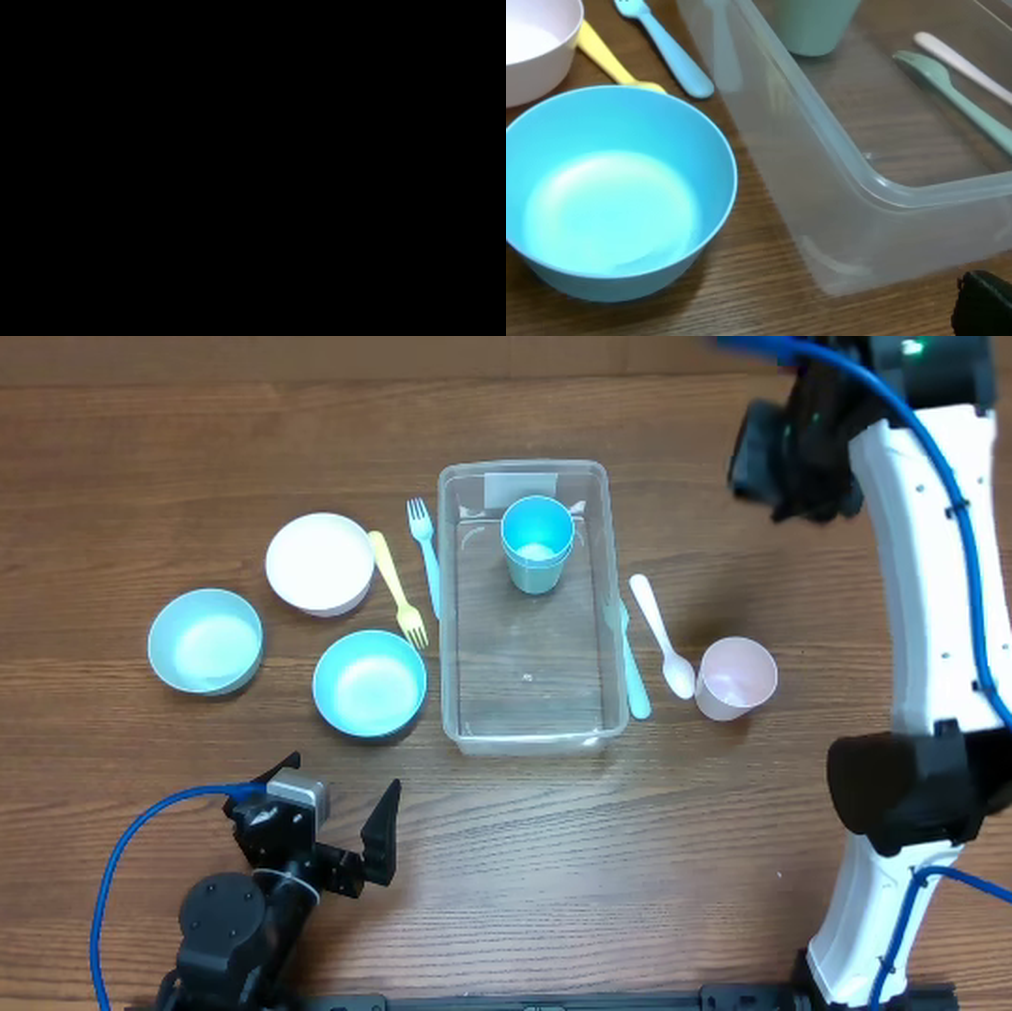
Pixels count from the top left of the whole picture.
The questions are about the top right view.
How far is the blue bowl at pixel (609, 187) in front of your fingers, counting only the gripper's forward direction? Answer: 0.163 m.
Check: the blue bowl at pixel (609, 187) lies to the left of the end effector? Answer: Yes.
